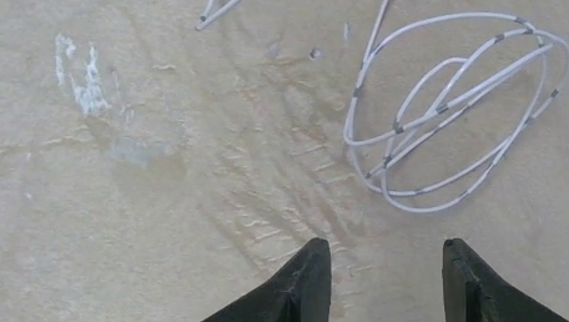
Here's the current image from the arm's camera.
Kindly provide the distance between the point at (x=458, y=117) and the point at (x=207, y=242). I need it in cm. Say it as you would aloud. ten centimetres
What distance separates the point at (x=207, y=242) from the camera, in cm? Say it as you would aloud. nineteen centimetres
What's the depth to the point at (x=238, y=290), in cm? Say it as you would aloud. nineteen centimetres
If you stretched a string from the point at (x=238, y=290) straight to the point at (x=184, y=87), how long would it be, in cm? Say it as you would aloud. seven centimetres
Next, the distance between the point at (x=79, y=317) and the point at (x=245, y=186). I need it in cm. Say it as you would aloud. seven centimetres
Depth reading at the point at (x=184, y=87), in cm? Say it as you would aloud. nineteen centimetres
